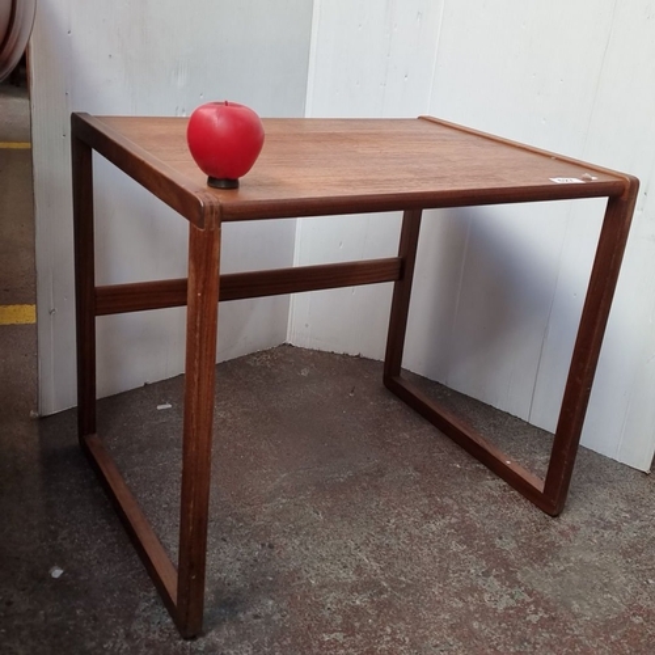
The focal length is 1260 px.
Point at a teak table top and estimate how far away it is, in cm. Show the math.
Location: (349, 165)
Opposite edges: (85, 138), (628, 181)
Apparent span = √((628 - 85)² + (181 - 138)²) = 545 px
Physical span ≈ 72.5 cm
Depth = focal length · physical span / apparent span = 1260 · 72.5 / 545 = 167.6 cm
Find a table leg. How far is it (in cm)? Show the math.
Location: (197, 425)
Opposite edges: (189, 633), (205, 228)
Apparent span = √((205 - 189)² + (633 - 228)²) = 405 px
Physical span ≈ 49.2 cm
Depth = focal length · physical span / apparent span = 1260 · 49.2 / 405 = 153.1 cm
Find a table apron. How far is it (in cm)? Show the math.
Location: (248, 286)
Opposite edges: (96, 301), (402, 267)
Apparent span = √((402 - 96)² + (301 - 267)²) = 308 px
Physical span ≈ 48.3 cm
Depth = focal length · physical span / apparent span = 1260 · 48.3 / 308 = 197.6 cm
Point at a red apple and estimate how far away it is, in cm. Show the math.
Location: (224, 142)
Opposite edges: (223, 102), (227, 187)
Apparent span = √((227 - 223)² + (187 - 102)²) = 85 px
Physical span ≈ 9.7 cm
Depth = focal length · physical span / apparent span = 1260 · 9.7 / 85 = 143.8 cm
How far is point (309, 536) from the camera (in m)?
1.843
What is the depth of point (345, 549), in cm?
182.2
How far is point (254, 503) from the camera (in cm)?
190.8
